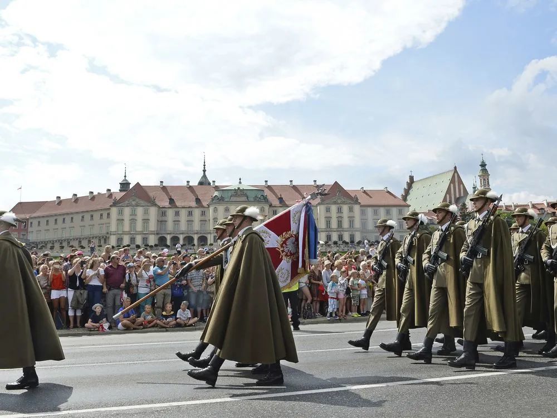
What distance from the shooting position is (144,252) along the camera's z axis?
19438 mm

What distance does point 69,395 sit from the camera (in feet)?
19.8

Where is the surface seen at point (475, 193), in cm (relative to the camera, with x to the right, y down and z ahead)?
(297, -24, 793)

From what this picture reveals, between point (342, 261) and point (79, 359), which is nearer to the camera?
point (79, 359)

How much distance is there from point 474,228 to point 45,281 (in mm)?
11993

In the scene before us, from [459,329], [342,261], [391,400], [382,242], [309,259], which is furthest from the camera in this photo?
[342,261]

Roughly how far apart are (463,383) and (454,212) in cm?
313

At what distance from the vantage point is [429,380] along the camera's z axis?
6.56m

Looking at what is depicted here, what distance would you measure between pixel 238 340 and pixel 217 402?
89 centimetres

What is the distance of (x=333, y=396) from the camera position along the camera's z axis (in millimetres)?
5746

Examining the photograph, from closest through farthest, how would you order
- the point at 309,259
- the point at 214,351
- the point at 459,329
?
1. the point at 214,351
2. the point at 459,329
3. the point at 309,259

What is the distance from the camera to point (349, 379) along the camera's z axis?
671 centimetres

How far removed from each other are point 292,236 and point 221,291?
20.5 ft

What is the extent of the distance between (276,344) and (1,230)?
3.95 meters

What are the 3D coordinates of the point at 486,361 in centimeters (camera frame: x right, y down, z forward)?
(319, 233, 806)

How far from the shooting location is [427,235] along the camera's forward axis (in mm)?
9203

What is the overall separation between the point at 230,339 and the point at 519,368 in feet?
13.7

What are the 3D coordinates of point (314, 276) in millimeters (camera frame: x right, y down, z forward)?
(1194, 2231, 17500)

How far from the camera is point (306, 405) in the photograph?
17.6 ft

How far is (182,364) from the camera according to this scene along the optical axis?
322 inches

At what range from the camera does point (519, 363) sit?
25.8 ft

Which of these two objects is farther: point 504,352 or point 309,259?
point 309,259

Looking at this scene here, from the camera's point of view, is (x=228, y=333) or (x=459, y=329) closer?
(x=228, y=333)
